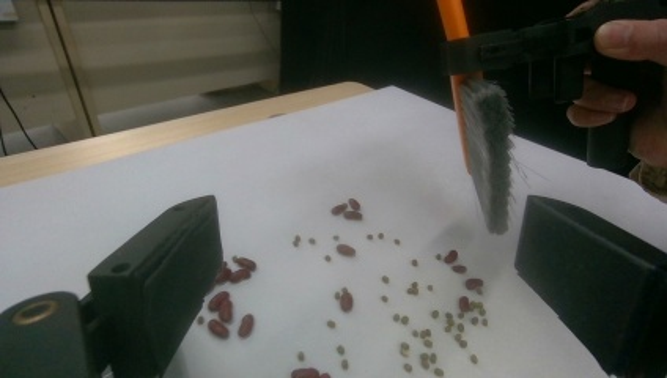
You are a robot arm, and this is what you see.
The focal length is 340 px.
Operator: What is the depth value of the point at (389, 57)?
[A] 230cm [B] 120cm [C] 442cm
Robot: [B]
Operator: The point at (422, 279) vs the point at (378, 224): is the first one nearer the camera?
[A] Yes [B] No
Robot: [A]
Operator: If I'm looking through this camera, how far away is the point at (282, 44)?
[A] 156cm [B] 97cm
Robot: [A]
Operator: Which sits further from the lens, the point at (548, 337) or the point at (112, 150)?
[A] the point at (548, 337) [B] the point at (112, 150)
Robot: [B]
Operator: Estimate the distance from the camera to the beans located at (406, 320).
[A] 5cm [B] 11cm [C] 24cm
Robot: [C]
